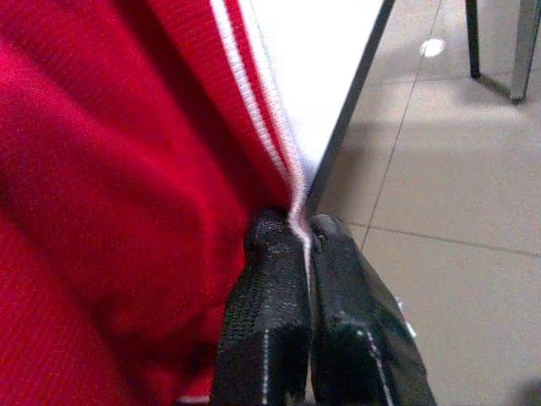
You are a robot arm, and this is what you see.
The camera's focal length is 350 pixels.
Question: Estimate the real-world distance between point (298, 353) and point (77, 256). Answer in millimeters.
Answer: Around 52mm, point to point.

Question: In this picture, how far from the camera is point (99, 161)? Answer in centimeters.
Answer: It's about 7.6cm away.

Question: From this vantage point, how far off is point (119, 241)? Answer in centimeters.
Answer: It's roughly 8.0cm from the lens.

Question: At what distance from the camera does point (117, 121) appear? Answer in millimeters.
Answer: 83mm or so.

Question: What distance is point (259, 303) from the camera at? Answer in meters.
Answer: Around 0.061m.

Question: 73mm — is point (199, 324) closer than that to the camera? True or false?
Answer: false

